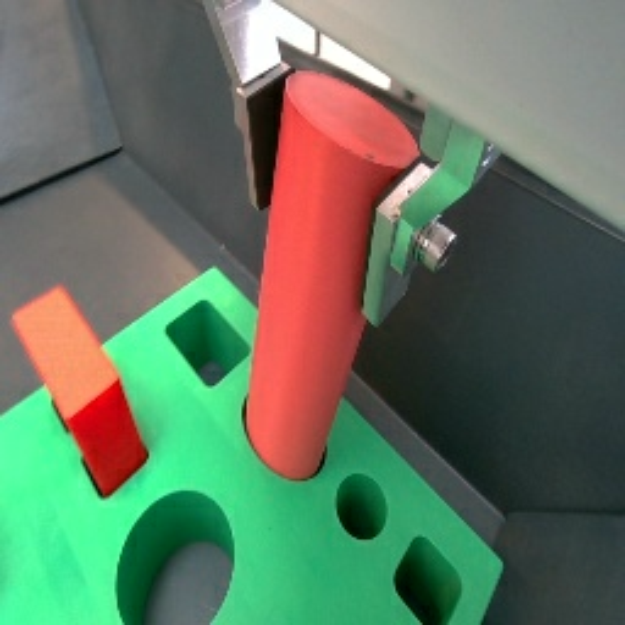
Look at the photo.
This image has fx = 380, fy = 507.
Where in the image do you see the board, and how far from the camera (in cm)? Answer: (269, 538), 18.7 cm
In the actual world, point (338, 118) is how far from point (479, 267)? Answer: The distance is about 14.0 cm.
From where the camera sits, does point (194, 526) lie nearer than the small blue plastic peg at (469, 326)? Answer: I don't see the small blue plastic peg anywhere in the frame.
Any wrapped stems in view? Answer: no
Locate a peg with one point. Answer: (313, 269)
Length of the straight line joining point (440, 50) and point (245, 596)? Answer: Approximately 17.6 cm.
